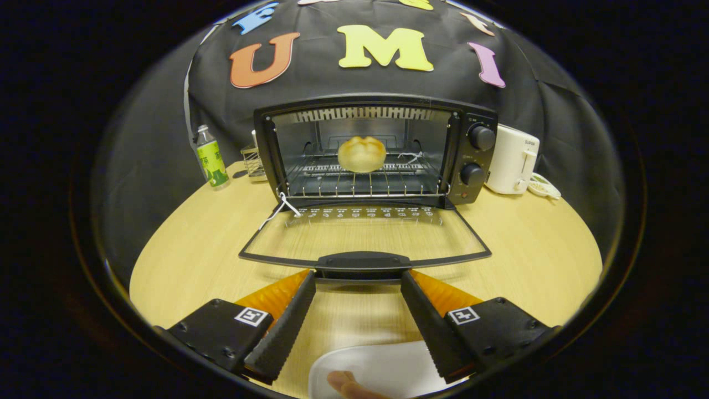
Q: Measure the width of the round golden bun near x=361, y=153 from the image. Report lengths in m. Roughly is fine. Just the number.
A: 0.07
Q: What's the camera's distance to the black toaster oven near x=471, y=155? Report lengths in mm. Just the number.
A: 206
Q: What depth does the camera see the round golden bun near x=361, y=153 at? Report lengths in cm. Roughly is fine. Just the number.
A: 23
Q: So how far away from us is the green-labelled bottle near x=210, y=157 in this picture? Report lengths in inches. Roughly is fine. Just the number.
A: 13
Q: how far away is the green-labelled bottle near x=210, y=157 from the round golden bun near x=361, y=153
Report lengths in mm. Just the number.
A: 387
